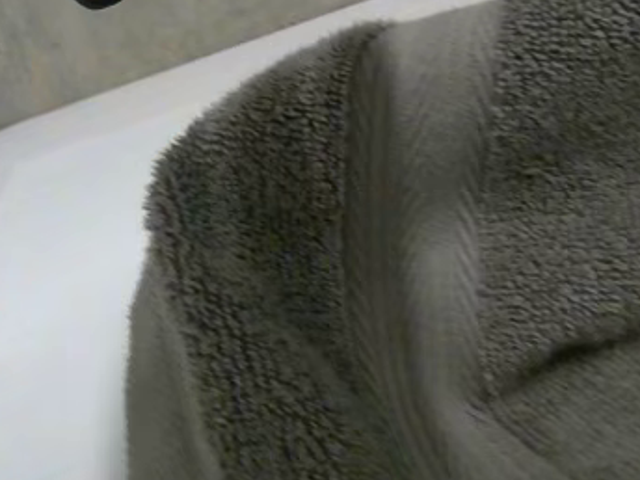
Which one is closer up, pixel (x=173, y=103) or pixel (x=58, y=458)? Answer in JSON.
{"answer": "pixel (x=58, y=458)"}
